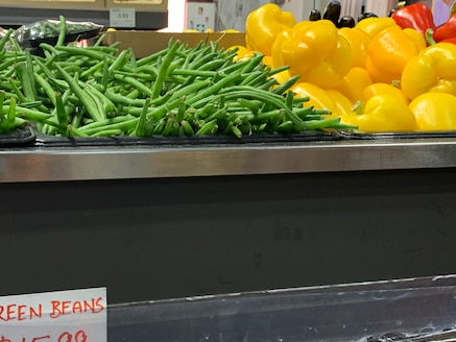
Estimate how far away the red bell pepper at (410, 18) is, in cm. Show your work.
Edges: (390, 17), (433, 17)
Physical size: about 13.0 cm
Apparent size = 433 - 390 = 43 px
Focal length: about 670 px
Distance = focal length * physical size / apparent size = 670 * 13.0 / 43 = 202.6 cm
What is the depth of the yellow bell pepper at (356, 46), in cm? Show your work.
Edges: (347, 27), (363, 67)
Physical size: about 11.0 cm
Apparent size = sqrt((363 - 347)^2 + (67 - 27)^2) = 43 px
Distance = focal length * physical size / apparent size = 670 * 11.0 / 43 = 171.4 cm
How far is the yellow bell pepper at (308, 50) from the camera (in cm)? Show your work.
Edges: (272, 54), (353, 55)
Physical size: about 18.3 cm
Apparent size = sqrt((353 - 272)^2 + (55 - 54)^2) = 81 px
Distance = focal length * physical size / apparent size = 670 * 18.3 / 81 = 151.4 cm
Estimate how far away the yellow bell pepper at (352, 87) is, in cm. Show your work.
Edges: (366, 71), (347, 98)
Physical size: about 7.9 cm
Apparent size = sqrt((366 - 347)^2 + (98 - 71)^2) = 33 px
Distance = focal length * physical size / apparent size = 670 * 7.9 / 33 = 160.4 cm
